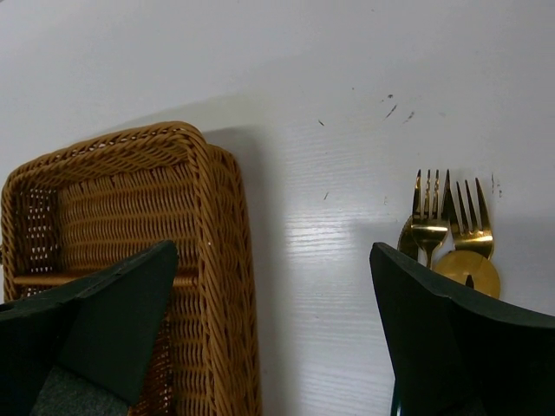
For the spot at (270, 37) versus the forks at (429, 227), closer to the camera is the forks at (429, 227).
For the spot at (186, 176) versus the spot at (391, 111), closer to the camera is the spot at (391, 111).
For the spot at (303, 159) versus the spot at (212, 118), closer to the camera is the spot at (303, 159).
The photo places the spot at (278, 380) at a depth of 28.6 cm.
